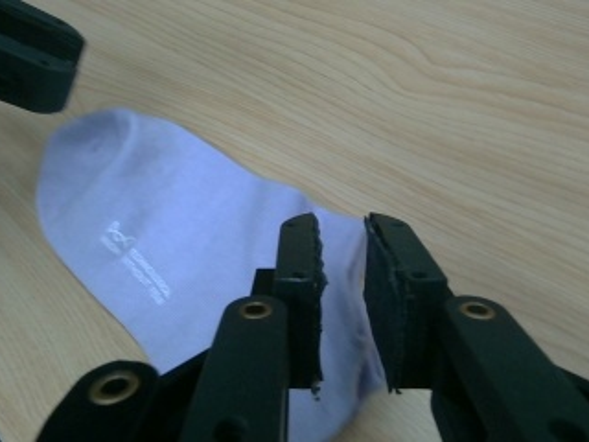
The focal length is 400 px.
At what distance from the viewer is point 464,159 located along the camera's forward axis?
174 mm

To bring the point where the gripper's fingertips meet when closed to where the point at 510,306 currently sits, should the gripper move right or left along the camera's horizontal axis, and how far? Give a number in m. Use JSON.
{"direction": "right", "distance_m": 0.065}

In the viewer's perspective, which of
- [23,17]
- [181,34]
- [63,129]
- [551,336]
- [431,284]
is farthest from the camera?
[181,34]

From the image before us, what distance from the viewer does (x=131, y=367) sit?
0.061 meters

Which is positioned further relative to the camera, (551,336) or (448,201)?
(448,201)

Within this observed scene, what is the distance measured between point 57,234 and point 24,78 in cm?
6.8

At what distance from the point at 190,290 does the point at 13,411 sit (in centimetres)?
7.5

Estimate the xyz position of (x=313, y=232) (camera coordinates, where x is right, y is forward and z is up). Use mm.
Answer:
(5, 96, -3)

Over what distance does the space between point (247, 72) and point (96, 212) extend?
0.358 ft

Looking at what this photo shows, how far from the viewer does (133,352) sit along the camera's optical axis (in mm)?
151

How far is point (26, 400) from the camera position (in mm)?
148

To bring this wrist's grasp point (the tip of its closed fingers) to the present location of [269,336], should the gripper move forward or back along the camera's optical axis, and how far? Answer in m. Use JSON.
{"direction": "back", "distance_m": 0.048}

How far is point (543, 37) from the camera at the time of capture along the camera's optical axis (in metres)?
0.207

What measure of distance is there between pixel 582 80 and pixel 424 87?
0.245 feet

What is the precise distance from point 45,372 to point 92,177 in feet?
0.291

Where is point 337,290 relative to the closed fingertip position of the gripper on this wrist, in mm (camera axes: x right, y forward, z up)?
(3, 30, -16)

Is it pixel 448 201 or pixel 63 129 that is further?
pixel 63 129

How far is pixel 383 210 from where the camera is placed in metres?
0.167

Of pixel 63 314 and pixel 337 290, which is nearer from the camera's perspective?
pixel 337 290

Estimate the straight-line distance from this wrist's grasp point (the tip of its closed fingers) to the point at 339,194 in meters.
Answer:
0.066

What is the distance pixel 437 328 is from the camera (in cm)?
7.4

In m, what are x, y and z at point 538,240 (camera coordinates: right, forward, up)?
(0.094, 0.151, -0.007)

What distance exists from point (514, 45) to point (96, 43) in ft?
0.820

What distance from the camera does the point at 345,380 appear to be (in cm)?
13.3

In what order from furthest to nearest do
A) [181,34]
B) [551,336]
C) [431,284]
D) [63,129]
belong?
[181,34] → [63,129] → [551,336] → [431,284]

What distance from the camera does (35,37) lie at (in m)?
0.168

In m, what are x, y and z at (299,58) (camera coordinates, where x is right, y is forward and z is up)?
(0.003, 0.225, 0.092)
